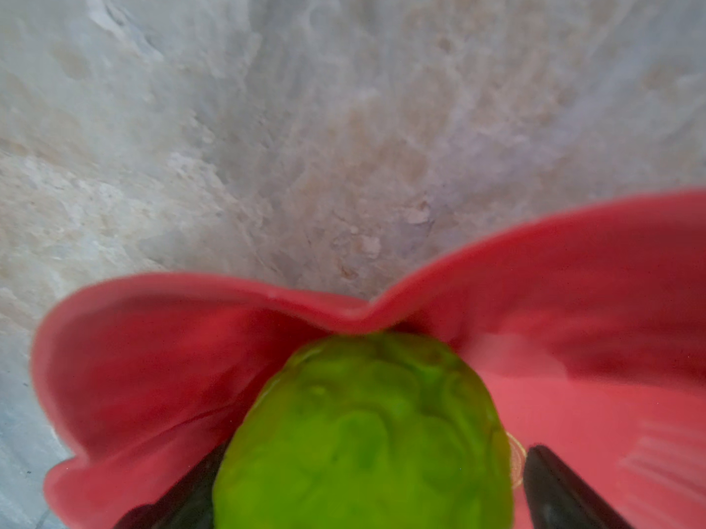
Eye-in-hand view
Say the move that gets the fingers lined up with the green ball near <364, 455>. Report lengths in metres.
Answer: About 0.002 m to the left and 0.035 m up.
